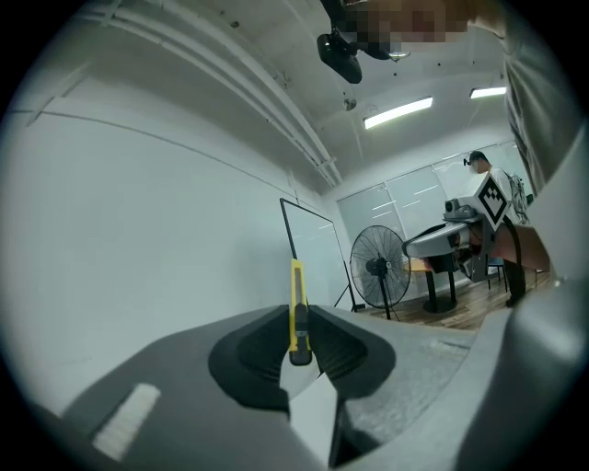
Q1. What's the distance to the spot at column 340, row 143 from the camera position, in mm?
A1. 2512 mm

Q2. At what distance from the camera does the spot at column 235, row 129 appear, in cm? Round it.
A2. 118 cm

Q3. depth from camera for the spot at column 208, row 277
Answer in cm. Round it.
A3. 63 cm

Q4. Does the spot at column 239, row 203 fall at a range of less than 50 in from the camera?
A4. yes

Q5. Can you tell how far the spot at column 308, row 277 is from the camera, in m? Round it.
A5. 0.85 m

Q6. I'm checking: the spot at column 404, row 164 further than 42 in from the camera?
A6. yes

